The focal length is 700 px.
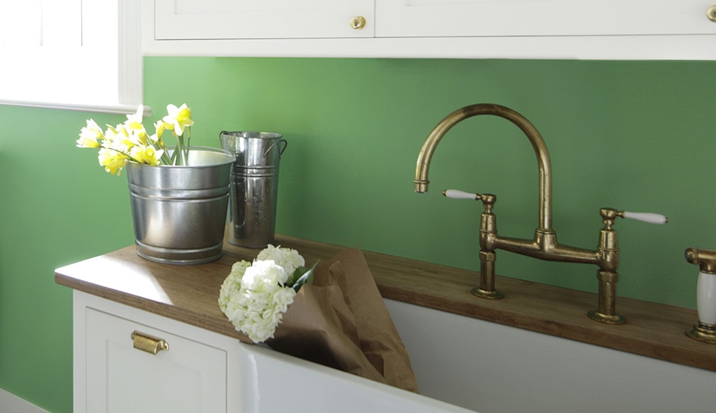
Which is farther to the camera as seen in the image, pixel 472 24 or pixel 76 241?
pixel 76 241

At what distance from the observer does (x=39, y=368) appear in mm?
2574

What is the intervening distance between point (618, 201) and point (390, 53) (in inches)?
22.2

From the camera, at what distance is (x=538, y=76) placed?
1.48 metres

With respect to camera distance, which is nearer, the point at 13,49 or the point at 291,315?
the point at 291,315

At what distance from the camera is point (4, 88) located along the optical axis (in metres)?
2.58

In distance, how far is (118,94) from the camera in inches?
86.2

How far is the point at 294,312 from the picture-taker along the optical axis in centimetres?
115

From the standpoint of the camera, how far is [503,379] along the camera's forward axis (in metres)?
1.39

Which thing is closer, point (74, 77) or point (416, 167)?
point (416, 167)

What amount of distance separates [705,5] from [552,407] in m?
0.76

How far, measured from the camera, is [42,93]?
2474mm

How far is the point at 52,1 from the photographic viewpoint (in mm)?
2418

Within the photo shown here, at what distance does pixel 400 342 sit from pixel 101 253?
1415 millimetres

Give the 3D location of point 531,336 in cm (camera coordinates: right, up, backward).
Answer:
(33, -25, -134)

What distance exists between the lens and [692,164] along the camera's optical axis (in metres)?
1.36

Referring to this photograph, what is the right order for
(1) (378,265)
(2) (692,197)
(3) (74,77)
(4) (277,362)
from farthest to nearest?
1. (3) (74,77)
2. (1) (378,265)
3. (2) (692,197)
4. (4) (277,362)

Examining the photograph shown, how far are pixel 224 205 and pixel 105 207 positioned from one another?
85cm

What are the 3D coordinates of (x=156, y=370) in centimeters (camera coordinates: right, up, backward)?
(-40, -33, -140)

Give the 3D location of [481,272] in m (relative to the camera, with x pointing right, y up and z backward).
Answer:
(0.25, -0.13, -1.43)

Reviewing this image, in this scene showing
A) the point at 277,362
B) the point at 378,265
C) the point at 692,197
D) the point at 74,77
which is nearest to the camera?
the point at 277,362

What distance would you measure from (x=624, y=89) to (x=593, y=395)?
594 mm

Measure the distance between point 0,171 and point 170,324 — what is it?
5.23 feet
